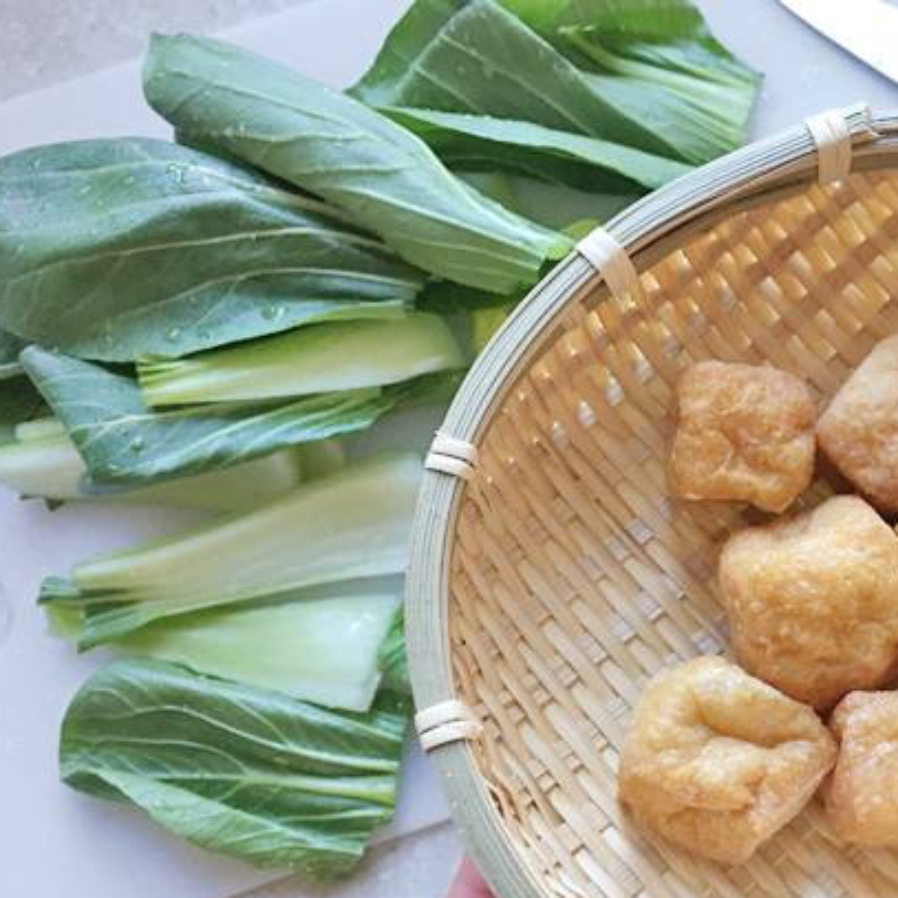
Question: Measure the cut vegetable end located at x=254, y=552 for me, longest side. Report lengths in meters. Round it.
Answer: About 0.09 meters

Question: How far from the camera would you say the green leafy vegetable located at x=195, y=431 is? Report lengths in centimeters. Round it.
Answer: About 53 centimeters

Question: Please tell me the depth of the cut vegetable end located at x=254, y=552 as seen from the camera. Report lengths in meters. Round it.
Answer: About 0.55 meters

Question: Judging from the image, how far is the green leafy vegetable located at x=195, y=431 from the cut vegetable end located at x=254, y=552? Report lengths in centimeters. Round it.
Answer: About 3 centimeters

